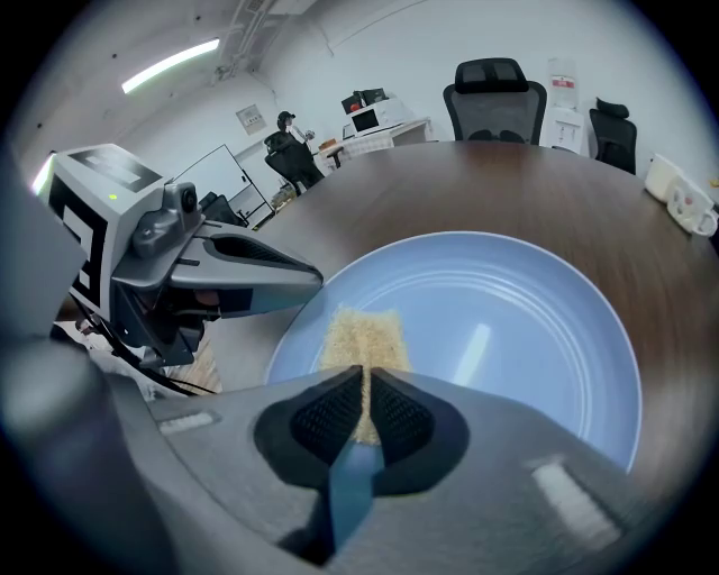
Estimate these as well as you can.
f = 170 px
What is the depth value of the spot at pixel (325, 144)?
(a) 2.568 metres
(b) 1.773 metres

(a) 2.568 metres

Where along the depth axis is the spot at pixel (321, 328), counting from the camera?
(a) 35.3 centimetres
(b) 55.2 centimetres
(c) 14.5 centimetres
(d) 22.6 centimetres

(c) 14.5 centimetres

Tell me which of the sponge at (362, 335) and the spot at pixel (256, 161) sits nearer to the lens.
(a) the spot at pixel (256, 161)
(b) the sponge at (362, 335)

(b) the sponge at (362, 335)

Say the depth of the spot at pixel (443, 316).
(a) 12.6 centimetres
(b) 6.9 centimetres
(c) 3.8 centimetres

(a) 12.6 centimetres

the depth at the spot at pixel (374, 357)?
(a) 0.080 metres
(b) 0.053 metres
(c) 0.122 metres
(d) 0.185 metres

(c) 0.122 metres

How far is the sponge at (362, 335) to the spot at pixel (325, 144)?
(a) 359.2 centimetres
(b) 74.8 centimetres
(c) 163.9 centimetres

(a) 359.2 centimetres

